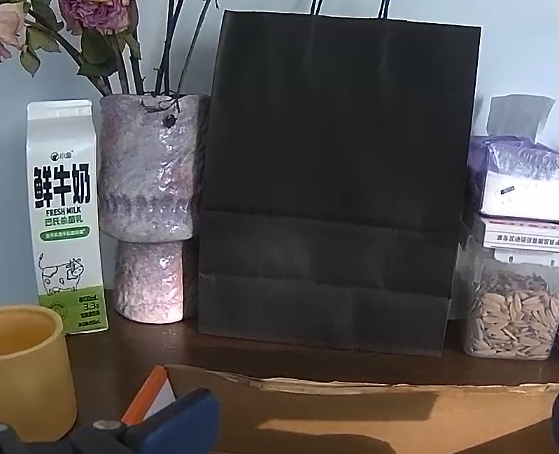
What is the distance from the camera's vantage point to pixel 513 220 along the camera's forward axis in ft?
1.45

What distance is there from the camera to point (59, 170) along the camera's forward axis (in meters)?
0.47

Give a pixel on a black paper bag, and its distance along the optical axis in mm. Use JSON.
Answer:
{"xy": [334, 189], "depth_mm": 492}

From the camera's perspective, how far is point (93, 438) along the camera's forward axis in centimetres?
8.9

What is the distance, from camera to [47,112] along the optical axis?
1.574 feet

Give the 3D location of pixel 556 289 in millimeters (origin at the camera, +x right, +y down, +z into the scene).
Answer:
(273, 60, 465)

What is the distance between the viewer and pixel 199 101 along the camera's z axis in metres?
0.52

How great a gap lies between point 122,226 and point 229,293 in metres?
0.13

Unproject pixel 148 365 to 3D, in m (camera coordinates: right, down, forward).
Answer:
(-0.125, 0.125, 0.465)

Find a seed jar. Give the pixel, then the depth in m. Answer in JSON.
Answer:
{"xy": [512, 308], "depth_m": 0.471}

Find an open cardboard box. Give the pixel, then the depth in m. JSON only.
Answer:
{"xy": [390, 413], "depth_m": 0.308}

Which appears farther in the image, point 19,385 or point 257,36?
point 257,36

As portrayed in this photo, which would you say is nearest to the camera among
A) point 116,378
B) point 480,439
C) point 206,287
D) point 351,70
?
point 480,439

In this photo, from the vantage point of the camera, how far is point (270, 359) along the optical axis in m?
0.49

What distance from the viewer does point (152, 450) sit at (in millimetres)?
101

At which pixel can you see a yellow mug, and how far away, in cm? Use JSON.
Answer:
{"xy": [5, 378], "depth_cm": 30.3}

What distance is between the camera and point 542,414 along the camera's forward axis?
30.0cm

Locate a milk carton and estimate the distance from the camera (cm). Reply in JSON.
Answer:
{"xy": [65, 217], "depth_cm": 48.6}

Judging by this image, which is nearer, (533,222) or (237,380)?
(237,380)

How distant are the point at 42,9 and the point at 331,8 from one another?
1.047 feet

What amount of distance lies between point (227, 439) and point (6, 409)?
0.512 feet
